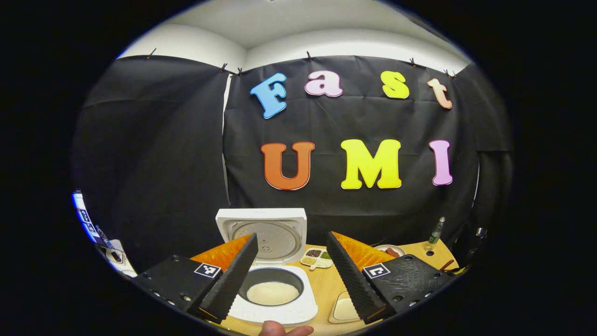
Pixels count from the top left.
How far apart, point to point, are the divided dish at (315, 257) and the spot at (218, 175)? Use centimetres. 76.1 cm
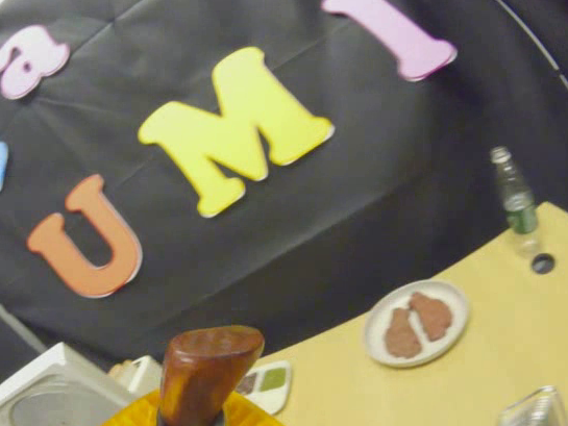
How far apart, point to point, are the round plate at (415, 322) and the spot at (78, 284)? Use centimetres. 82.8 cm
